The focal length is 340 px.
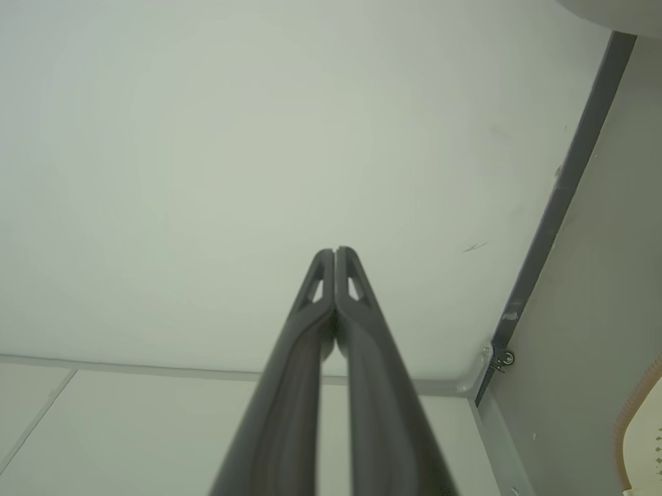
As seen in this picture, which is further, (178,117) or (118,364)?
(118,364)

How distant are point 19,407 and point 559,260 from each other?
4.640 ft

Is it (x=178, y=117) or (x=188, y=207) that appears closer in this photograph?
(x=178, y=117)

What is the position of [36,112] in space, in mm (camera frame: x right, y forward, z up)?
(-580, 628, 267)

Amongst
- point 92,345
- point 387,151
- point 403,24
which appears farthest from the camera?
point 92,345

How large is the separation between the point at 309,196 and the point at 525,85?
1.523 feet

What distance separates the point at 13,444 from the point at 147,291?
48.5 centimetres

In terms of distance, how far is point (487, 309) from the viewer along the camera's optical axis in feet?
3.058

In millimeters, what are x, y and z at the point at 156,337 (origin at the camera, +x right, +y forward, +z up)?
(-505, 967, -259)

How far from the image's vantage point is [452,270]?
0.865 m

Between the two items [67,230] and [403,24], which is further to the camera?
[67,230]

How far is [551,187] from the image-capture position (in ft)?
2.446

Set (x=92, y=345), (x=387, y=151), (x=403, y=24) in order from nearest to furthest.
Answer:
(x=403, y=24) < (x=387, y=151) < (x=92, y=345)

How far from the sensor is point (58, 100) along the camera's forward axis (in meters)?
0.619

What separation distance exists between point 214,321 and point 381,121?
675 mm

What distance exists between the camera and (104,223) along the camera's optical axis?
0.766 meters

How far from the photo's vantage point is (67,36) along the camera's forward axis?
0.564m

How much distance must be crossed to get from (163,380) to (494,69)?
1.130 meters

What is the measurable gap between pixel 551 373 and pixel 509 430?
0.893 feet

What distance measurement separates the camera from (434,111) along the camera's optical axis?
66.0 cm

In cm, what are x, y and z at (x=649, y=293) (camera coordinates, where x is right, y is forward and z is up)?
(52.5, 56.6, -7.6)

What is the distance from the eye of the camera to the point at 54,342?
97.7 centimetres

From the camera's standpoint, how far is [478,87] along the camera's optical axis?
25.10 inches
